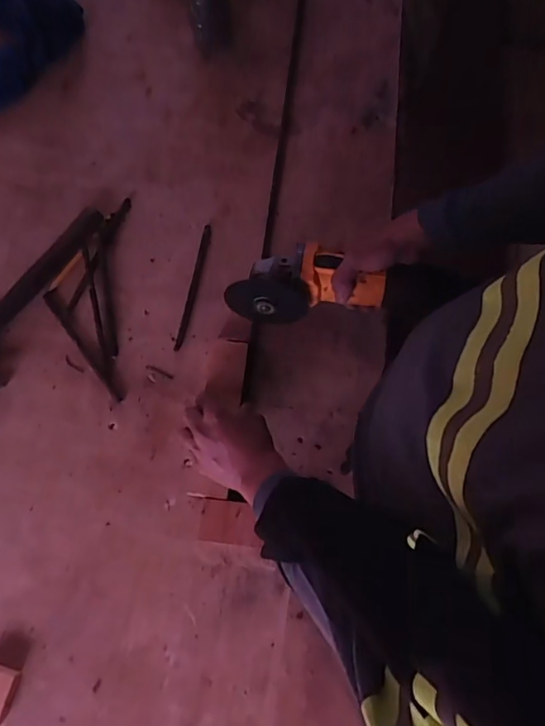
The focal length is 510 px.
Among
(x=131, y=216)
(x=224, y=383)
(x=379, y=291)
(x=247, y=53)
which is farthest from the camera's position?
(x=247, y=53)

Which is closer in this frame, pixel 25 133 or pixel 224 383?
pixel 224 383

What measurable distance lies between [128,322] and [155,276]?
79mm

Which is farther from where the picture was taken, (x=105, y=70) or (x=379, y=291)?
(x=105, y=70)

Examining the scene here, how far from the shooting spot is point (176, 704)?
0.609 metres

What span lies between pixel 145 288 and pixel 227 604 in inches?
16.57

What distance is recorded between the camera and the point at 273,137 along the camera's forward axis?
2.690 feet

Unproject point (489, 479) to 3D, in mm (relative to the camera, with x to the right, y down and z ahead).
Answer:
(106, 55, 265)

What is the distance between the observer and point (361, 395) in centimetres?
70.4

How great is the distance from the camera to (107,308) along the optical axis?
0.718 m

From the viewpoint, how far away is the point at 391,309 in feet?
2.139

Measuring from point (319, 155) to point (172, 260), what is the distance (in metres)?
0.290

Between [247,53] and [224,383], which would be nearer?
[224,383]

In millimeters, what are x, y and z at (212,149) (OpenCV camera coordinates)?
(-98, -349, 796)

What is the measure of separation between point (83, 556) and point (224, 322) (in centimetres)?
33.9

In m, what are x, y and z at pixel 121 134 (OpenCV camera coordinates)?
(-0.248, -0.375, 0.791)

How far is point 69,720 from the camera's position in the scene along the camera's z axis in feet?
1.961

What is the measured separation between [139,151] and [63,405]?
41.9cm

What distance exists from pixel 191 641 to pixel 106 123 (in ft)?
2.472

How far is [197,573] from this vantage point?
640 millimetres

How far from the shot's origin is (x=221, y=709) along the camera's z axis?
24.04 inches

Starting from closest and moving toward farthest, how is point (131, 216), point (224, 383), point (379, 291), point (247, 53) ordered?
point (379, 291), point (224, 383), point (131, 216), point (247, 53)

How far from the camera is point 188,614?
626 mm
